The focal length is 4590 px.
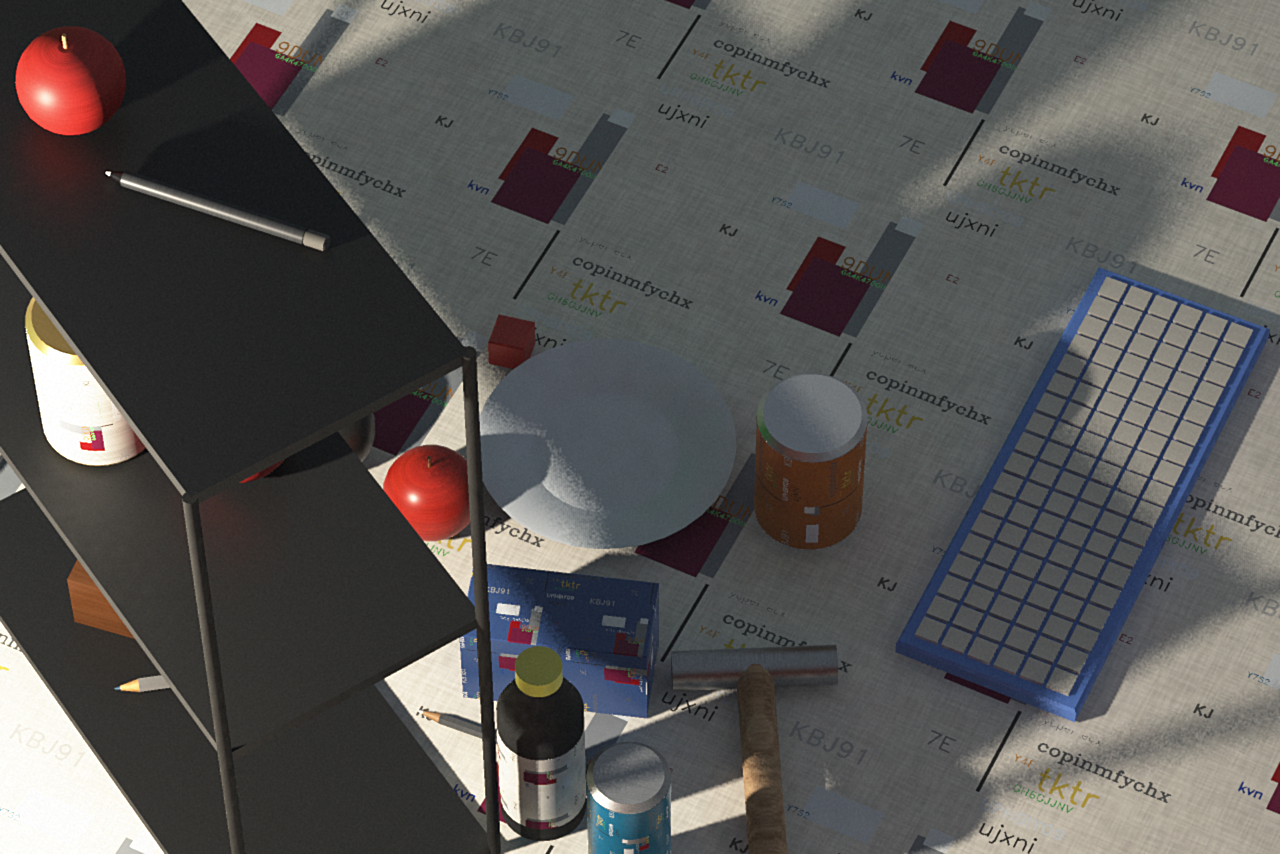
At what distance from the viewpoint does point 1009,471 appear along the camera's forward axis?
3152mm

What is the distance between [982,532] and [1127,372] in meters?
0.174

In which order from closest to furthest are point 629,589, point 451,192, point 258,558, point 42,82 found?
1. point 42,82
2. point 258,558
3. point 629,589
4. point 451,192

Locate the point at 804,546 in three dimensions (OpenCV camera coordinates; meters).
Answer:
(0.112, 0.081, 3.124)

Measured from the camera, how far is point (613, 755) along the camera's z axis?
9.431ft

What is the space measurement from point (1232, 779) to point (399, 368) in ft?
2.454

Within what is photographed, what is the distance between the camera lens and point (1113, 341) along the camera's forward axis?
126.70 inches

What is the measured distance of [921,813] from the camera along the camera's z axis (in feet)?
9.862

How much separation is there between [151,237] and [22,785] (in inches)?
21.55

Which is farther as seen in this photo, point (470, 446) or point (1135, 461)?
point (1135, 461)

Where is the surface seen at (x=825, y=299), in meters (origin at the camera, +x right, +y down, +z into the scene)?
(0.132, -0.091, 3.263)

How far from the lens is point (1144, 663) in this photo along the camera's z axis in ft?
10.092

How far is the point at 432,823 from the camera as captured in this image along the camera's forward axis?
9.813 feet

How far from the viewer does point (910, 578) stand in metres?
3.118

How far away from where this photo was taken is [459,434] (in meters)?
3.192

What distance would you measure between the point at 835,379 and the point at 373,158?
1.468 ft

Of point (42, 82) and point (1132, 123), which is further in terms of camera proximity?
point (1132, 123)
